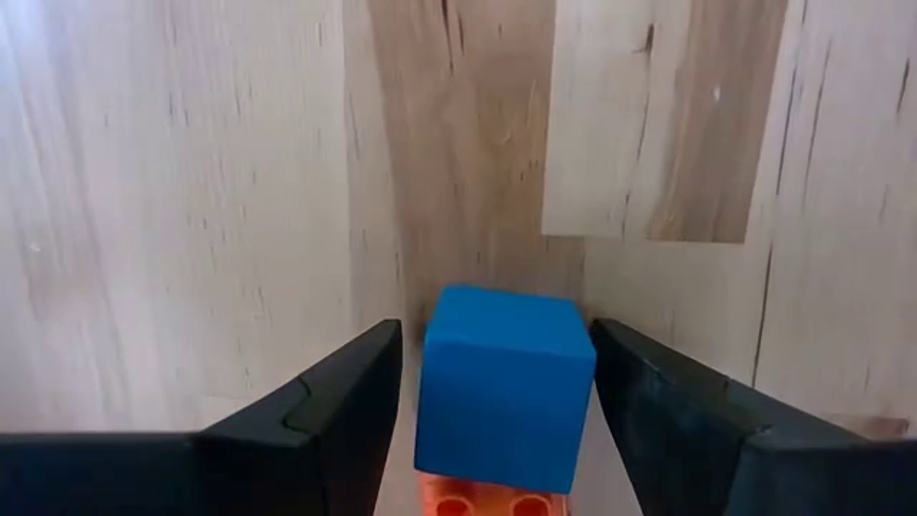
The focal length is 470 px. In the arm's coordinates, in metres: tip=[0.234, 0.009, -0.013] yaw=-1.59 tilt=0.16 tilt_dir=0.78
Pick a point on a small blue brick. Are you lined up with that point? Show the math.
Small blue brick: at (507, 371)
Where the gripper would land: (504, 342)
Offset right in the image ≈ 0.002 m
Offset up in the image ≈ 0.006 m (measured parallel to the ground, though from here the point appears below the landing spot)
Image right, in the arm's axes = (cos(yaw), sin(yaw)) = (cos(-1.59), sin(-1.59)) = (-0.019, -1.000)
Image up, in the arm's axes = (-sin(yaw), cos(yaw)) = (1.000, -0.019)
Move = offset right · image right + offset up · image up = 0.002 · (-0.019, -1.000) + 0.006 · (1.000, -0.019) = (0.006, -0.002) m
Target = tip + move = (0.234, 0.009) + (0.006, -0.002) = (0.240, 0.007) m
Distance to move = √(0.006² + (-0.002)²) = 0.006 m
Lined up (within 0.02 m)? 0.006 < 0.02, so yes
